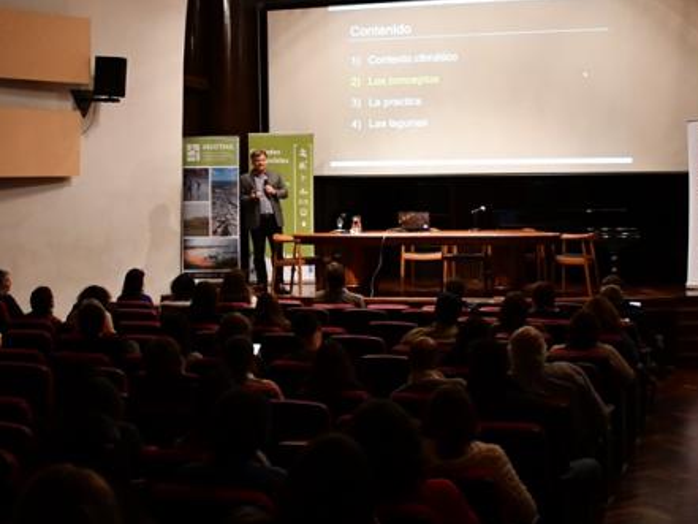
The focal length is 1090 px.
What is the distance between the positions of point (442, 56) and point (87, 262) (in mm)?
4930

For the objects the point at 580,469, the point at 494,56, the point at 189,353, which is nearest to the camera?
the point at 580,469

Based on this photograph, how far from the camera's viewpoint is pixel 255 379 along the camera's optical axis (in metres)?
4.48

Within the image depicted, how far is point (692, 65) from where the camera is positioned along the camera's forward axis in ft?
40.5

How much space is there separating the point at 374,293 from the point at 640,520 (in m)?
6.85

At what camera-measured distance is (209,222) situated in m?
11.9

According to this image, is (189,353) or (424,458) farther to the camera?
(189,353)

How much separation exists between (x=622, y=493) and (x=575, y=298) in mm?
5562

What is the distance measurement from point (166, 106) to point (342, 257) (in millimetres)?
2469

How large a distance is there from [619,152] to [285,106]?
4.13 meters

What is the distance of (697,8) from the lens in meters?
12.3

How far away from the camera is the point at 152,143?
1154 cm

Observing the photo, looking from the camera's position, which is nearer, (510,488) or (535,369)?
(510,488)

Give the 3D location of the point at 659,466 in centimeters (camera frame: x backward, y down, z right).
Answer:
(-604, 114, 173)

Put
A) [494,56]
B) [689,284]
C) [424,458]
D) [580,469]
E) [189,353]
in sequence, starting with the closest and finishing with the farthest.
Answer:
1. [424,458]
2. [580,469]
3. [189,353]
4. [689,284]
5. [494,56]

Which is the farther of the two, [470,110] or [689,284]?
[470,110]

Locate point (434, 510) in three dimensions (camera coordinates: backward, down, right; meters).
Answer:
(-2.85, 0.65, 0.22)

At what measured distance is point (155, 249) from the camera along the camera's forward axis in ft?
38.2

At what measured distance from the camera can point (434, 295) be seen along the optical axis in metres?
11.1

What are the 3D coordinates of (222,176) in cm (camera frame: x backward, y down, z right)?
(-1194, -93, -138)

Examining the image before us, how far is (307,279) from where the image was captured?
1316cm

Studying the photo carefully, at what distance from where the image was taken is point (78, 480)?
1668 mm

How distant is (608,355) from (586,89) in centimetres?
780
